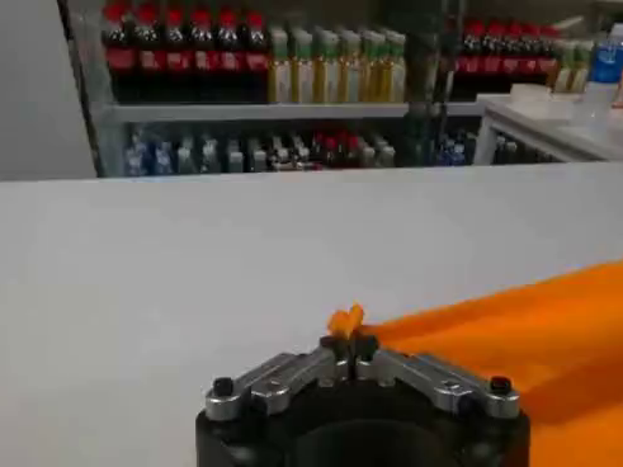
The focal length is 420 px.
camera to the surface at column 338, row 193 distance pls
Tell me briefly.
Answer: That's 538 millimeters.
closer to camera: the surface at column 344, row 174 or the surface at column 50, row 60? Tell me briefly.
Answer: The surface at column 344, row 174 is closer to the camera.
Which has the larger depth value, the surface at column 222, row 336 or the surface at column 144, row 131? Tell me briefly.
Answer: It's the surface at column 144, row 131.
